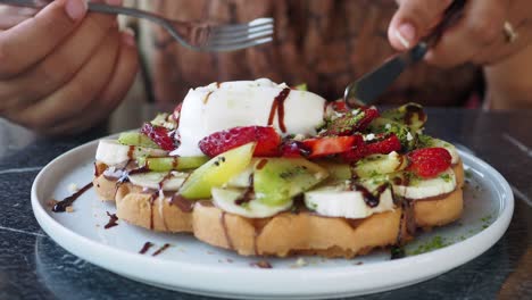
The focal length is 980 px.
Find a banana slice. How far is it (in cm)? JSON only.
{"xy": [350, 200], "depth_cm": 41.1}
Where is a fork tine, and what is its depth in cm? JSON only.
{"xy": [238, 46], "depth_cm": 63.8}
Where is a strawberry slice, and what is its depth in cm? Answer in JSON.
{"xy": [240, 139], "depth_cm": 43.6}
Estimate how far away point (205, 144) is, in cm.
44.8
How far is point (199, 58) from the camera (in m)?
0.798
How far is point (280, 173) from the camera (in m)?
0.421
